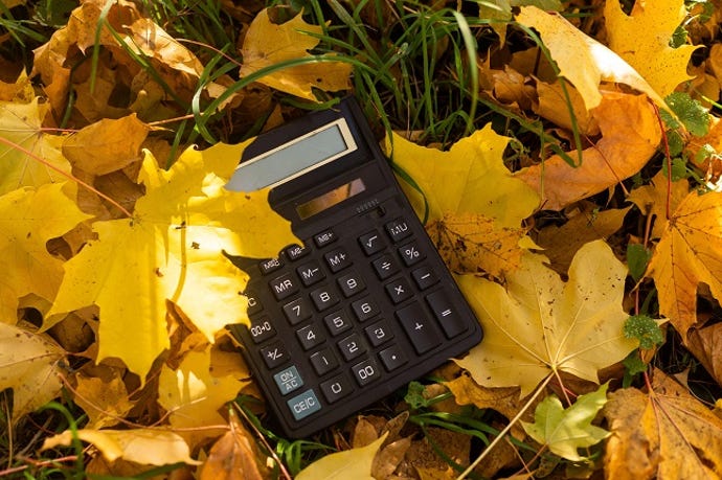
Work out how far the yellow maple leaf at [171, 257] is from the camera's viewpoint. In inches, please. The yellow maple leaf at [171, 257] lies at roughly 28.9 inches from the camera.
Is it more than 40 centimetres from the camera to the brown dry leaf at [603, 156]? yes
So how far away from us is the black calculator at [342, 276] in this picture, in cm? The black calculator at [342, 276] appears at a camera distance of 79.8 centimetres.
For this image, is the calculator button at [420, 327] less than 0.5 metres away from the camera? no
